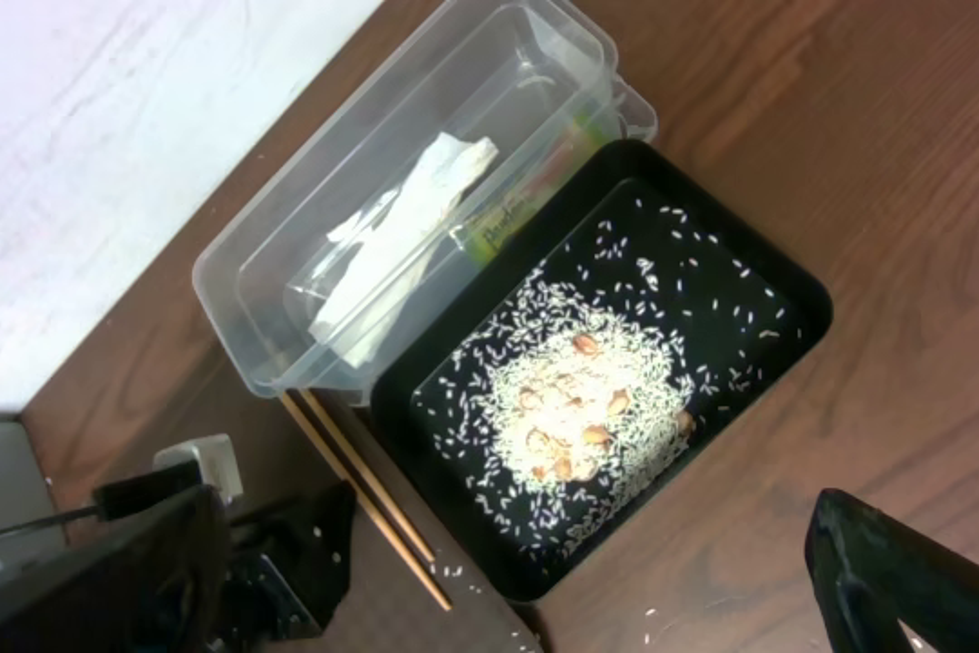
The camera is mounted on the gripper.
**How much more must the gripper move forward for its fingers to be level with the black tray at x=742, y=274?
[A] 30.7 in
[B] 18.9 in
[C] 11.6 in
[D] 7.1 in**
C

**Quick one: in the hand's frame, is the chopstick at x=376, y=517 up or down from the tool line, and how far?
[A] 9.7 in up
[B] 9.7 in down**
B

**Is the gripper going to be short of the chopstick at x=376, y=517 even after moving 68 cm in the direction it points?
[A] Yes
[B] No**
B

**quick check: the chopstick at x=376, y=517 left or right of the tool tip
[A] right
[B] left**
B

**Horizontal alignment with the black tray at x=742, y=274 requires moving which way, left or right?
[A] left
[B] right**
B

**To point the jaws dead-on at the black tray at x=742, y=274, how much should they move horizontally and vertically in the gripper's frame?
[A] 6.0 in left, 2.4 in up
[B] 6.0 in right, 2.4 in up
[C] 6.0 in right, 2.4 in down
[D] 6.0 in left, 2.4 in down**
C

